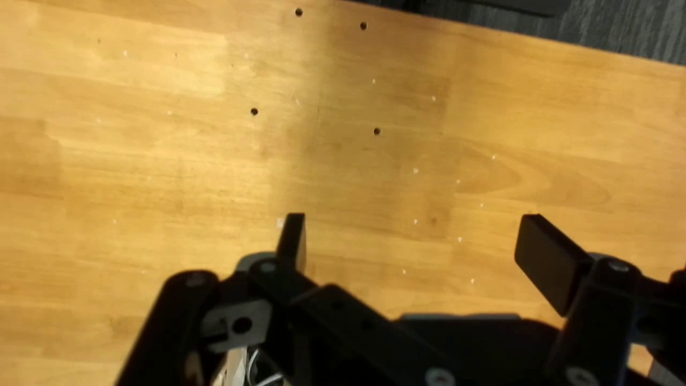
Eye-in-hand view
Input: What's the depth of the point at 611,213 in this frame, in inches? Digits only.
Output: 23.4
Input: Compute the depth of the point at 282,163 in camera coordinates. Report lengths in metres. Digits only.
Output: 0.526
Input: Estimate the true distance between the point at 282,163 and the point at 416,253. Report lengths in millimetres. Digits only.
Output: 231
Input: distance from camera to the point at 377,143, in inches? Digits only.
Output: 21.2
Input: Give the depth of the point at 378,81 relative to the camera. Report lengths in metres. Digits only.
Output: 0.526
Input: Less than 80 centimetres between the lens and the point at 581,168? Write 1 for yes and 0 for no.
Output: 1
